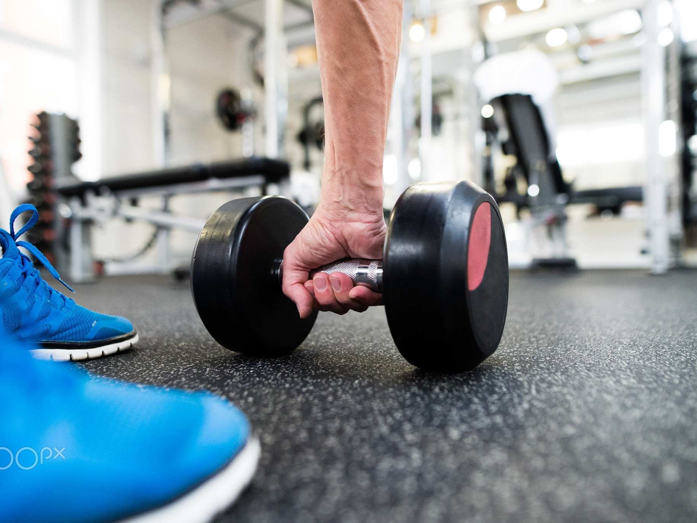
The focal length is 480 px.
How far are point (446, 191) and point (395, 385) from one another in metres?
0.22

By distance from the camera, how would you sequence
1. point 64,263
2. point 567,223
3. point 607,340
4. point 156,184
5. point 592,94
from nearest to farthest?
point 607,340 < point 156,184 < point 64,263 < point 567,223 < point 592,94

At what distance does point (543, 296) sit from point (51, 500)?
5.12 feet

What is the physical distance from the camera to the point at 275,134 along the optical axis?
121 inches

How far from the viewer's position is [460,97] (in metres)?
5.91

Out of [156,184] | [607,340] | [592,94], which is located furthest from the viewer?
[592,94]

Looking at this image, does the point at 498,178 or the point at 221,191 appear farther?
the point at 498,178

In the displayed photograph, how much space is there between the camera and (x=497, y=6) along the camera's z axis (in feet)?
14.1

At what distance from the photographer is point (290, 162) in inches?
93.7

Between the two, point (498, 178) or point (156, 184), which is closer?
point (156, 184)

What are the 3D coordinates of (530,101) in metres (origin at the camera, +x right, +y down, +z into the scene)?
(1.02, -0.90, 2.73)

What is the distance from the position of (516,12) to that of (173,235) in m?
3.82

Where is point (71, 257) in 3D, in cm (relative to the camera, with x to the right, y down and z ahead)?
(-175, -3, 301)

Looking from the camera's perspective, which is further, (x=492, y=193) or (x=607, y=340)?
(x=492, y=193)

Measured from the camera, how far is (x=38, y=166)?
3.00 m

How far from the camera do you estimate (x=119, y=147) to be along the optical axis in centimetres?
422

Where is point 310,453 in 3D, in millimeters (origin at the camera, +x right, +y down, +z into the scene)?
(-28, 139, 349)

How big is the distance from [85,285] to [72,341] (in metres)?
2.09

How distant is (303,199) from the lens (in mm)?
2880

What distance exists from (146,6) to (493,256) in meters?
5.06

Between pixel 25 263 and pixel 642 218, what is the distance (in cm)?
431

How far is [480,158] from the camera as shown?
3246mm

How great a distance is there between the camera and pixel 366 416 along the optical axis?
1.40 feet
